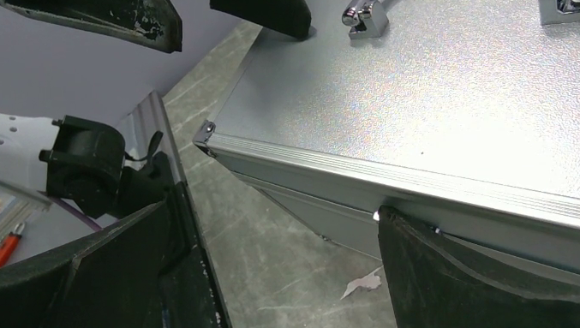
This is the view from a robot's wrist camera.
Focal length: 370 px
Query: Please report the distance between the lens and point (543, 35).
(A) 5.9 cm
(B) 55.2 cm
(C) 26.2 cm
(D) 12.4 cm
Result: D
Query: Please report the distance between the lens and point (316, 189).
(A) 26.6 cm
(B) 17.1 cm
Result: B
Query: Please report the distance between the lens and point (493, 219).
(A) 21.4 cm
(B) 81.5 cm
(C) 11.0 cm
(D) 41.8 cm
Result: C
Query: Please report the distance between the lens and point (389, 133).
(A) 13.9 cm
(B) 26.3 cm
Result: A
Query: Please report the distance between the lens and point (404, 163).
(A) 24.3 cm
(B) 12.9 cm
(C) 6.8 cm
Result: B
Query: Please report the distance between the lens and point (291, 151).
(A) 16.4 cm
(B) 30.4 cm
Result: A
